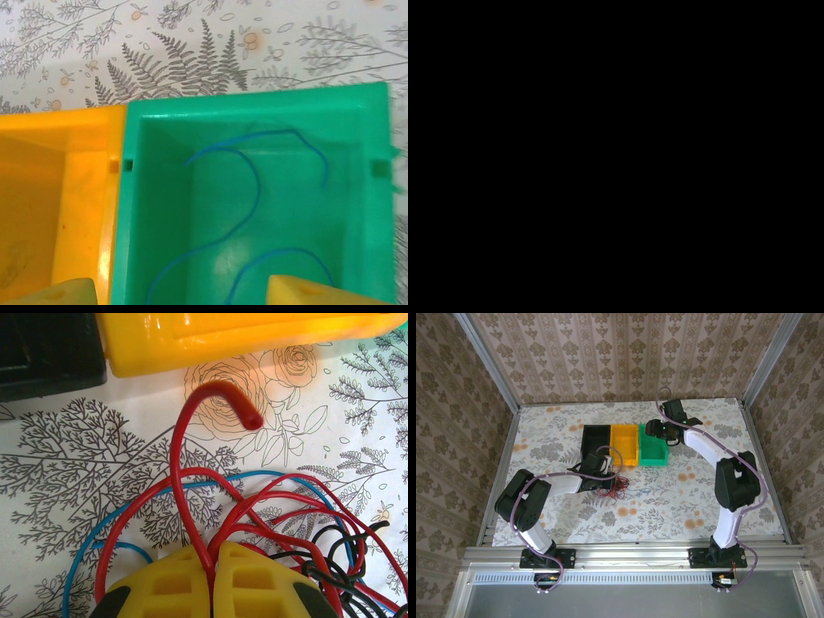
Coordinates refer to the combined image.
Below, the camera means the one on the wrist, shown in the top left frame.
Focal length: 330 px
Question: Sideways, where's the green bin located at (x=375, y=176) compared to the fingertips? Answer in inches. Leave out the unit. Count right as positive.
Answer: 2.9

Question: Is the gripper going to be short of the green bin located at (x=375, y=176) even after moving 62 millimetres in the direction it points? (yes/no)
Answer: no

